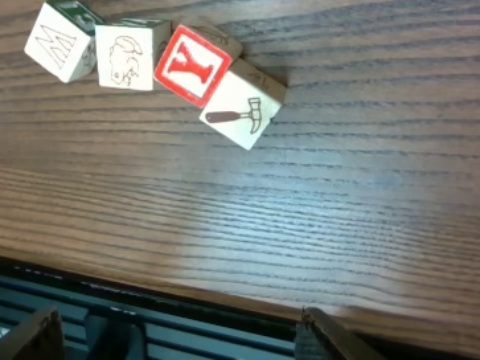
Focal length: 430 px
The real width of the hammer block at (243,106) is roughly 2.9 centimeters.
